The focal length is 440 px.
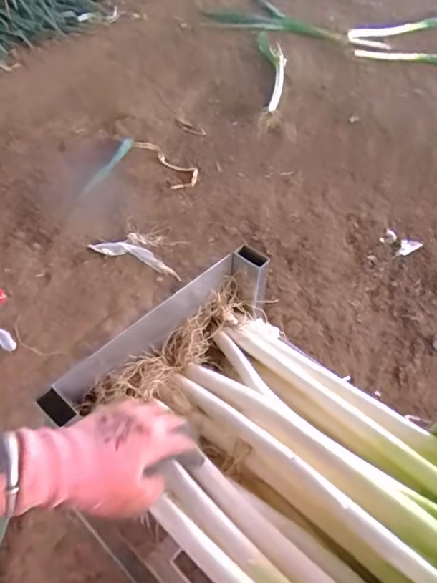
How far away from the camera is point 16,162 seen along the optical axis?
115.4 cm

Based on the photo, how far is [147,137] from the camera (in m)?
1.250

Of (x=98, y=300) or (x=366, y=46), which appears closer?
(x=98, y=300)

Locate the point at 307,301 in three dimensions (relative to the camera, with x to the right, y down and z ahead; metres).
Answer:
(0.187, 0.020, 0.913)

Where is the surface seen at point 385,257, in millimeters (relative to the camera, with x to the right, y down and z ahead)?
(387, -79, 1008)

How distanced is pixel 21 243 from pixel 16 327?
0.776 feet

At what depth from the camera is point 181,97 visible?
4.407 feet

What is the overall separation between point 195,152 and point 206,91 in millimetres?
306

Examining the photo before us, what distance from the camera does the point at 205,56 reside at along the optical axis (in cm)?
155.1

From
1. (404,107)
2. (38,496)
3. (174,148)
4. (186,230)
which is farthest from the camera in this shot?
(404,107)

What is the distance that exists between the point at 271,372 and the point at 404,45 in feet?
5.568

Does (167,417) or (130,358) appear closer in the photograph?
(167,417)

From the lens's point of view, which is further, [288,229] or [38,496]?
[288,229]

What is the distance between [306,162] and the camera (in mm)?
1218

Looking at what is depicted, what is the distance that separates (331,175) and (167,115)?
1.642ft

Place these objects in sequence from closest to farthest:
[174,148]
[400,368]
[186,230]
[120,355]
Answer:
[120,355], [400,368], [186,230], [174,148]

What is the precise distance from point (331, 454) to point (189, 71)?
138.1cm

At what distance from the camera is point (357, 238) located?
3.427 feet

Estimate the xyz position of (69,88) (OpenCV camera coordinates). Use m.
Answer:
(-0.485, -0.663, 1.423)

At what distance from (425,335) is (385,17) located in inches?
61.95

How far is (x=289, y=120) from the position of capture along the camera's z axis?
4.379ft

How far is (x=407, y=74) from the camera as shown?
5.003 ft

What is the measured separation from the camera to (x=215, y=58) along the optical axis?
1.549m
